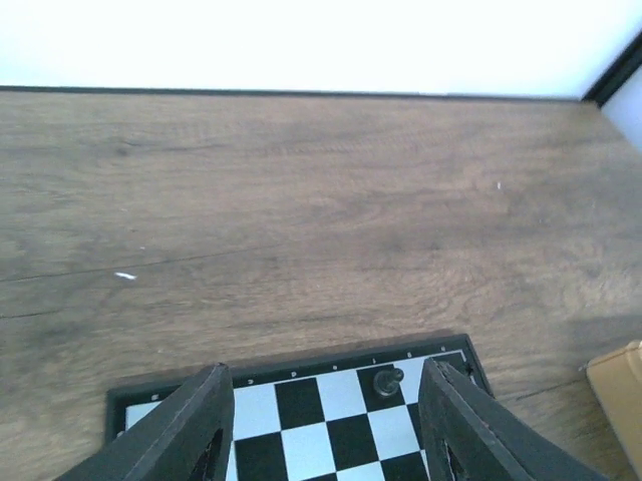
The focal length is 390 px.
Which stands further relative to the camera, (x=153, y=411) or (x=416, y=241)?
(x=416, y=241)

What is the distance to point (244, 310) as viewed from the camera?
0.326m

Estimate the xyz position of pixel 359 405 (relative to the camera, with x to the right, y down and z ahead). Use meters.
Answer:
(0.025, 0.118, 0.285)

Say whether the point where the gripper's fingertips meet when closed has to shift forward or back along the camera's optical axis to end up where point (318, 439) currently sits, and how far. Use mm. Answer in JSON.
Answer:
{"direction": "forward", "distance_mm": 172}

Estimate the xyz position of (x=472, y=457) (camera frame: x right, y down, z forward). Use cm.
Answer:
(2.5, 3.6, 6.5)

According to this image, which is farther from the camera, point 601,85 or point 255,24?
point 601,85

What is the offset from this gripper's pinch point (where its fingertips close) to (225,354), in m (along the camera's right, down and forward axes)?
(-0.078, 0.050, 0.207)

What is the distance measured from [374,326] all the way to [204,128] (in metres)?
0.284

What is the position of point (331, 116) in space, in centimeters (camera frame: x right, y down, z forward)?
(0.8, -16.1, 49.7)

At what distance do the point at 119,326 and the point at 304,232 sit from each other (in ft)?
0.583

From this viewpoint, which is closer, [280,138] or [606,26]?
[280,138]

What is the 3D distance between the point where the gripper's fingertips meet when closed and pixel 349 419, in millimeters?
205

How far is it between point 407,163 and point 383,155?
0.101ft

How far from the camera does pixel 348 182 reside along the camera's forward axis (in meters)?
0.435

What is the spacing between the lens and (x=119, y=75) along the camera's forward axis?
1.511 feet

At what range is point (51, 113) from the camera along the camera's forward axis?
403mm

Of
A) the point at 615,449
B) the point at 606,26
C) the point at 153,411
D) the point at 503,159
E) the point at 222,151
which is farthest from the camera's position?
the point at 606,26

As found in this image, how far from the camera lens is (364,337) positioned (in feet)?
1.100

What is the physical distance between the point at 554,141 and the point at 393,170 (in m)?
0.286

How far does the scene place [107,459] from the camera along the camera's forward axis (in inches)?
2.15

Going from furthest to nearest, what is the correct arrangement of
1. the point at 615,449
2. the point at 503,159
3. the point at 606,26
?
the point at 606,26 → the point at 503,159 → the point at 615,449

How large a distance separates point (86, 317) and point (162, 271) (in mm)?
64

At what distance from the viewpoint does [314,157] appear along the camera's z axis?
44.8cm

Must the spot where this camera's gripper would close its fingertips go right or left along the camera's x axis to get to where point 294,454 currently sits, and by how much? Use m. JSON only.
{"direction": "left", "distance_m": 0.021}

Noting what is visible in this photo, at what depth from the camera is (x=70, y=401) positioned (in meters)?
0.262

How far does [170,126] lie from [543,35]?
547mm

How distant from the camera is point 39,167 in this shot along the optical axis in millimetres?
362
